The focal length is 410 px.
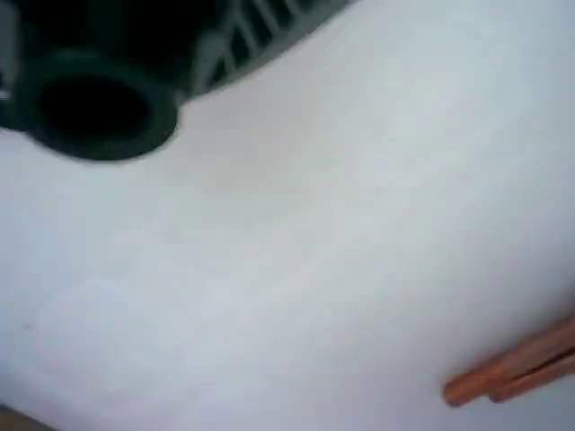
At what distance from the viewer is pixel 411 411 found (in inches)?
8.49
